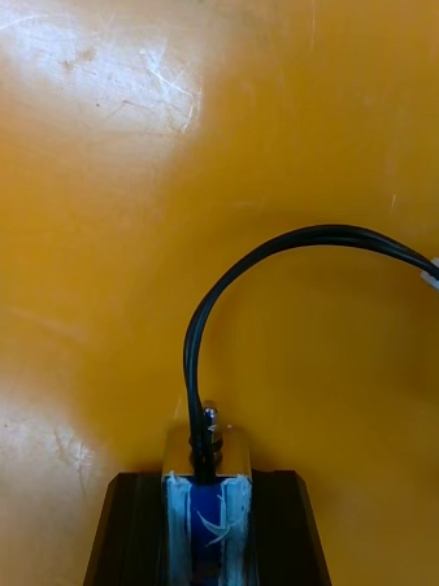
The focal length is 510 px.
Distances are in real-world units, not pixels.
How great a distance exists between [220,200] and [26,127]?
3.7cm

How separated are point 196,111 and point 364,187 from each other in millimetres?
32

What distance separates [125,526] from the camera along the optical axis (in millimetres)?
88

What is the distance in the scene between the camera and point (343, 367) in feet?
0.323

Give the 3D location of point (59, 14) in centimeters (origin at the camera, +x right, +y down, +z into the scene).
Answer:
(-2.7, -4.7, 8.1)

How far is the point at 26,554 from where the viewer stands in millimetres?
114

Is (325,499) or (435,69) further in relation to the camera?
(325,499)

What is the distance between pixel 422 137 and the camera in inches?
3.37

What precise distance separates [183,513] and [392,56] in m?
0.086

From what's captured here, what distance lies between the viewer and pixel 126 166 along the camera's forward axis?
89 millimetres

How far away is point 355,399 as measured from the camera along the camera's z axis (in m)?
0.100

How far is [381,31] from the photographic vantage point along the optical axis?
0.081m

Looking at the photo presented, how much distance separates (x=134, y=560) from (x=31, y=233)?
0.057 metres

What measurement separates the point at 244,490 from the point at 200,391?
0.019m

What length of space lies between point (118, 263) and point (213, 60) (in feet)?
0.130

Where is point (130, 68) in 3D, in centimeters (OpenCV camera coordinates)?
(-1.5, -3.8, 8.4)

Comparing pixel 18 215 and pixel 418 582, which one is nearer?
pixel 18 215

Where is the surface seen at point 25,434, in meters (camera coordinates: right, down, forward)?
(-0.039, 0.028, 0.105)

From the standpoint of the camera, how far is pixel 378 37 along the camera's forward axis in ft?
0.266

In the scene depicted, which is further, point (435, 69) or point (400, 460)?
point (400, 460)

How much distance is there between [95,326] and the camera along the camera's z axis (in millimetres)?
98
